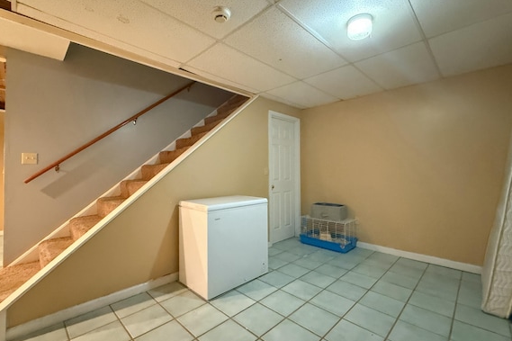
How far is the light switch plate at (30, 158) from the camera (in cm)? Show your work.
Edges: (20, 158), (38, 158)
Actual size ≈ 19.6 cm
Apparent size = 38 − 20 = 18 px
Focal length ≈ 220 px
Depth = focal length × actual size ÷ apparent size = 220 × 19.6 ÷ 18 = 239.6 cm
